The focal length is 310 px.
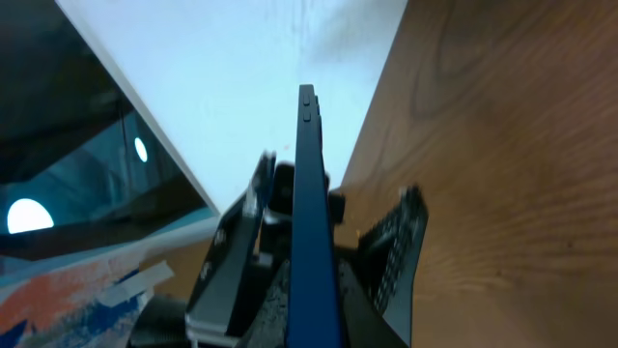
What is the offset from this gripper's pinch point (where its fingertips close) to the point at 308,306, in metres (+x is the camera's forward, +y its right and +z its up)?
(-0.030, 0.001, 0.007)

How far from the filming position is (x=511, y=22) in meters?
0.27

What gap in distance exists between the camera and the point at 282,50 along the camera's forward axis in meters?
0.39

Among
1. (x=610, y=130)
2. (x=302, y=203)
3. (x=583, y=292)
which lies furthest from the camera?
(x=583, y=292)

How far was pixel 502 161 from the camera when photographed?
12.95 inches

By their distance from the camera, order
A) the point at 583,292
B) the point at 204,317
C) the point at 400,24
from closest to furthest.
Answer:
the point at 204,317 → the point at 583,292 → the point at 400,24

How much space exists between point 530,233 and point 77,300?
37.18 inches

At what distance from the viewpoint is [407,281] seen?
0.13 metres

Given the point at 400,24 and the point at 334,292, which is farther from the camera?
the point at 400,24

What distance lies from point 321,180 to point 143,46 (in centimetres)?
31.0

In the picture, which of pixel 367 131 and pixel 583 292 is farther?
pixel 367 131

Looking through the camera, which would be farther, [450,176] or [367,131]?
[367,131]

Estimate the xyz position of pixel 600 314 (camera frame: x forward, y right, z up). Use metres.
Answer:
(0.280, 0.264, -0.127)

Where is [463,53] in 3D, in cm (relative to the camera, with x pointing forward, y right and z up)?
(33.2, 16.9, 12.7)

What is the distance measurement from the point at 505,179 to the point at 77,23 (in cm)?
44.7

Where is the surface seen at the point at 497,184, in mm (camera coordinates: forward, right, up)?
(344, 212, -13)

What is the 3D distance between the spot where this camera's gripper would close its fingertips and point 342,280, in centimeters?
2.0

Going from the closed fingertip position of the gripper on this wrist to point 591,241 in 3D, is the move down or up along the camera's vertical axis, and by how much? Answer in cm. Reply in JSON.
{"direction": "down", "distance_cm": 2.4}

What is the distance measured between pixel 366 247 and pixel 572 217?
0.22 m

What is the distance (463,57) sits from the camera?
33.4cm

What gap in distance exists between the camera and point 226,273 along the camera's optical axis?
0.422 feet

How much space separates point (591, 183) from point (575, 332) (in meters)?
0.17

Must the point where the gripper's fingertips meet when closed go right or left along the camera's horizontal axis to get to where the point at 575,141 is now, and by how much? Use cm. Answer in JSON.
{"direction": "right", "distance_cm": 21.9}

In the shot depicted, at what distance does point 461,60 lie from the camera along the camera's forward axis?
0.34 m

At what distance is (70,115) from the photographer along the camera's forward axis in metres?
0.53

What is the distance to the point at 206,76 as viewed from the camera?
387 millimetres

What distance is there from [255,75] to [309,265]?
14.88 inches
